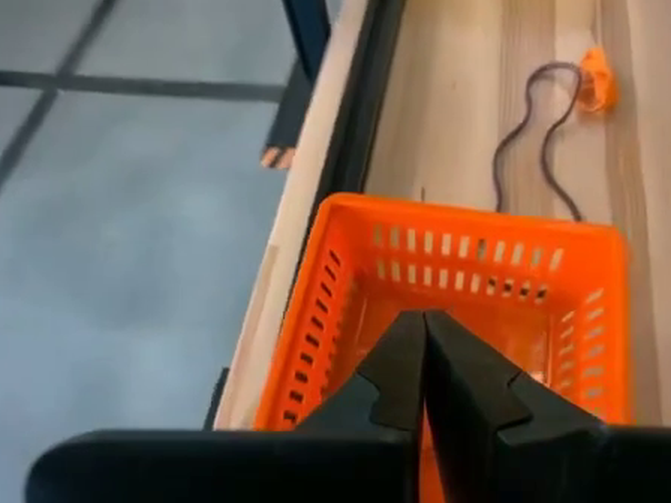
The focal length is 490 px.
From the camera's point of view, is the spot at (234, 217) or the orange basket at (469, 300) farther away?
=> spot at (234, 217)
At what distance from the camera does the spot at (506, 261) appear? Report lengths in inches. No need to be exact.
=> 7
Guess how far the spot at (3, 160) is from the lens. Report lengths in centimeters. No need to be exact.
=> 158
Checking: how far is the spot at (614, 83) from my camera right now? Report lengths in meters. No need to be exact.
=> 0.25
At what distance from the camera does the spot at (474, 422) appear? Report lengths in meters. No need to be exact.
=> 0.07
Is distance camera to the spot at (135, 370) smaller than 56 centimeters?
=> No
